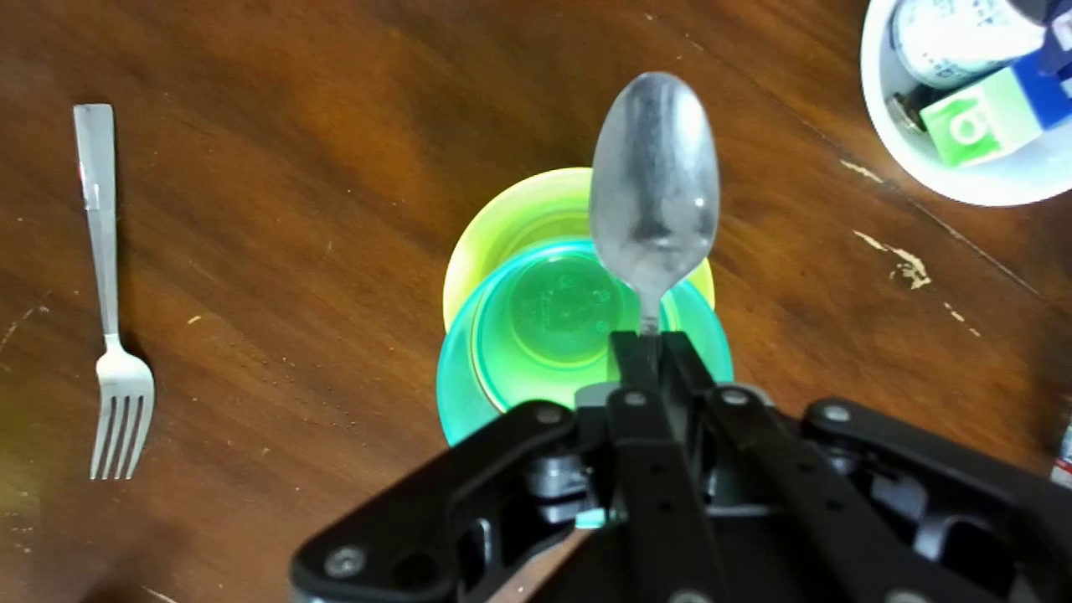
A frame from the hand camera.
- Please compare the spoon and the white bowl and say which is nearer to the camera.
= spoon
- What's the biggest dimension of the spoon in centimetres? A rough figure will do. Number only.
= 7
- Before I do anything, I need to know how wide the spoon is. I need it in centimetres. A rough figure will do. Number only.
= 3
